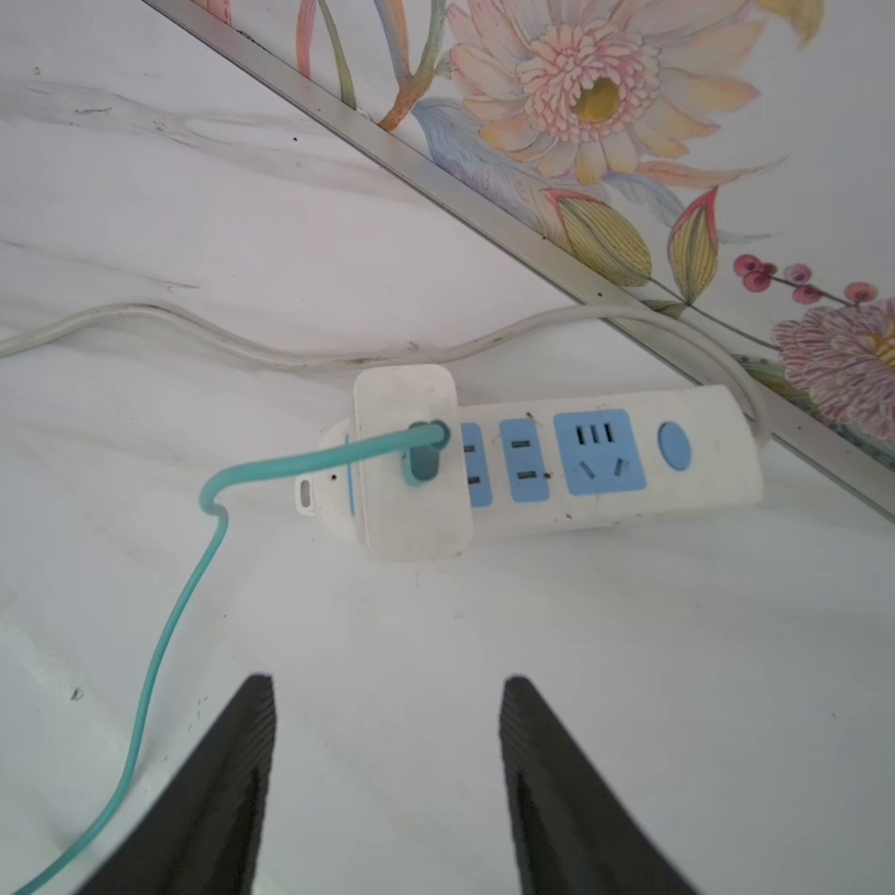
<question>How far is the fingertip position from the white power strip near 617,458, in centimeters?</question>
<answer>approx. 15.0 cm</answer>
<question>How far is the fingertip position from the white adapter near 412,503, in centimeters?</question>
<answer>approx. 5.1 cm</answer>
